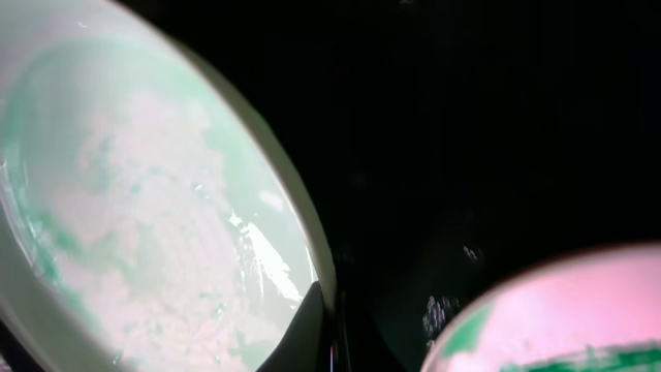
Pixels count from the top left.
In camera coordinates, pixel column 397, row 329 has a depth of 0.157 meters.
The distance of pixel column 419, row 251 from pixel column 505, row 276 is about 0.038 meters.
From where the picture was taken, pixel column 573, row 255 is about 0.134 meters away.
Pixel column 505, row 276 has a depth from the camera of 0.141 meters.
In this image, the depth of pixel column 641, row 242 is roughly 0.129 meters.
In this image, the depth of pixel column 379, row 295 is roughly 0.152 meters.
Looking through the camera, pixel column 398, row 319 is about 0.155 meters away.
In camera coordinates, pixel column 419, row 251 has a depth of 0.142 meters.
